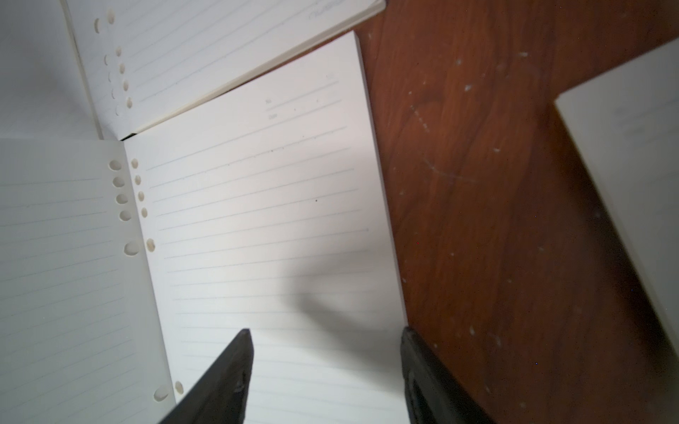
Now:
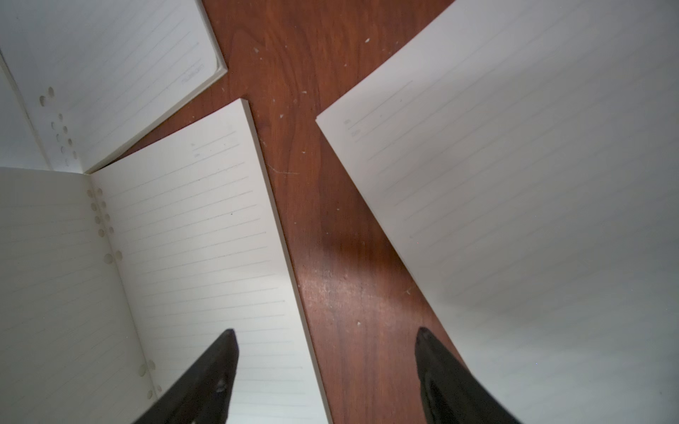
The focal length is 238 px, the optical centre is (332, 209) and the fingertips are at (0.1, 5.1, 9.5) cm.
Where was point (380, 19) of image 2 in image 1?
out of view
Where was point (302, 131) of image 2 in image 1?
[502, 117]
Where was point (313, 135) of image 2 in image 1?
[521, 126]
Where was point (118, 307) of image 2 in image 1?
[145, 308]
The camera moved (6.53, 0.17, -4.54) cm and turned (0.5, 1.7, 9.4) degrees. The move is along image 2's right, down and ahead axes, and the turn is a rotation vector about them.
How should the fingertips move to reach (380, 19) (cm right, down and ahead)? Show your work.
In image 1: out of view, so can't triangulate
Estimated depth: about 10.9 cm
Right of the camera: about 2.2 cm
Down from the camera: about -8.1 cm
Offset = (right, down, depth) - fingertips = (2.2, -8.1, 10.9) - (0.1, 5.1, 9.5) = (2.1, -13.2, 1.4) cm
Would the fingertips close on that exact spot? no
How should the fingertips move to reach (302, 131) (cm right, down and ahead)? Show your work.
In image 1: (502, 117)
Lens distortion: small
Without the rotation = (502, 117) rotated by (-0.5, -1.7, -9.4) degrees = (474, 96)
Disparity in x = 474 - 302 = 172 px
Pixels from centre = 474 - 332 = 142 px
Depth = (focal length * move right - pixels from centre * move ahead) / disparity = (238 * 6.53 - 142 * (-4.54)) / 172 = (1554.14 - (-644.68)) / 172 = 2198.82 / 172 = 12.8 cm
Right of the camera: about -1.6 cm
Down from the camera: about -3.9 cm
Offset = (right, down, depth) - fingertips = (-1.6, -3.9, 12.8) - (0.1, 5.1, 9.5) = (-1.7, -9.0, 3.3) cm
Would the fingertips close on that exact spot? no
